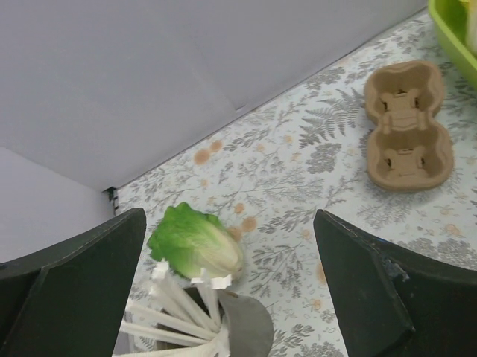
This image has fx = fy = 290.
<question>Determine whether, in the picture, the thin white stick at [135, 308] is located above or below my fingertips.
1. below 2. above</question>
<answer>1</answer>
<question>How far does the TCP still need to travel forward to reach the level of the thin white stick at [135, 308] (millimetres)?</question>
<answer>16 millimetres</answer>
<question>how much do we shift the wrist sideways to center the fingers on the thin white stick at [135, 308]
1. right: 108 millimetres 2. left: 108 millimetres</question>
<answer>2</answer>
